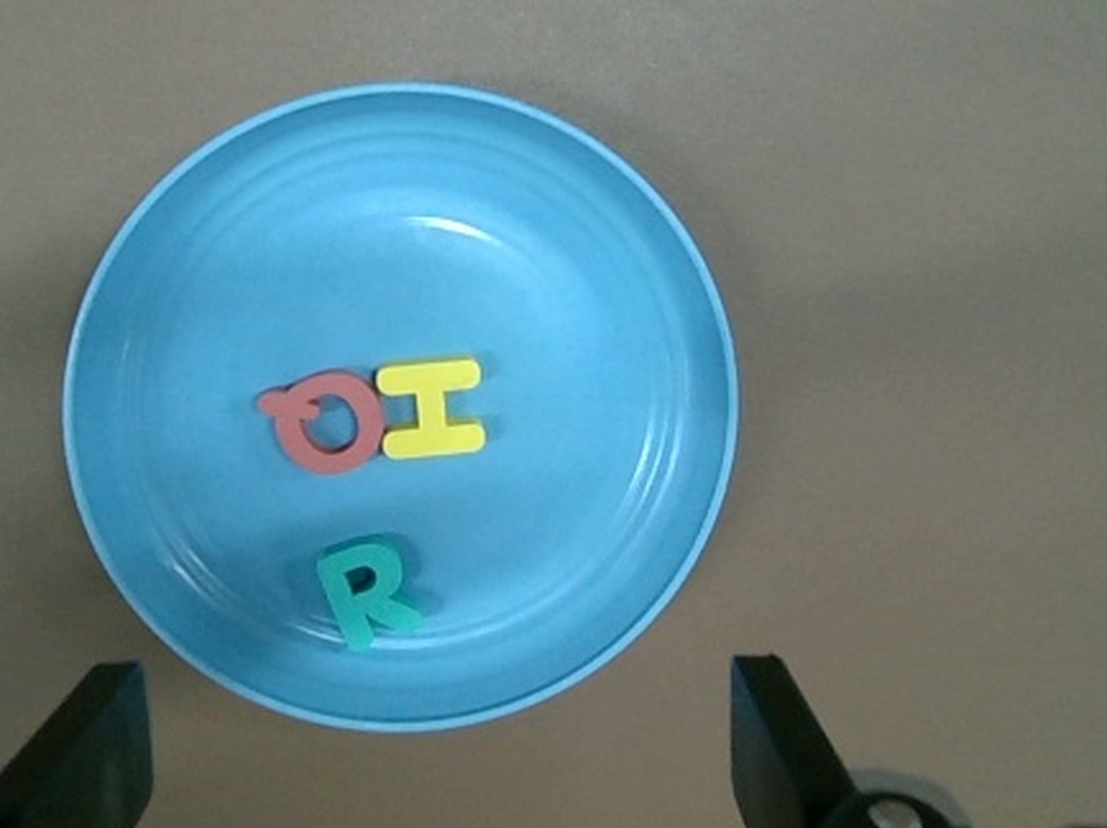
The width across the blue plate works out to 19.7 cm.
